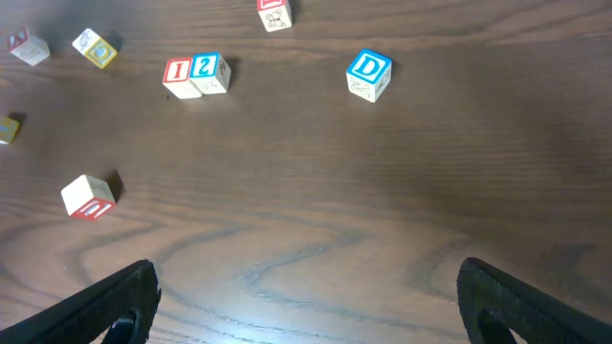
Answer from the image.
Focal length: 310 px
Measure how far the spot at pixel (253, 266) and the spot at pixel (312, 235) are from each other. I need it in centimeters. 5.7
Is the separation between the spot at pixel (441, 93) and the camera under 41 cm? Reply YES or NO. YES
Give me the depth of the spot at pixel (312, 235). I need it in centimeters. 26.7
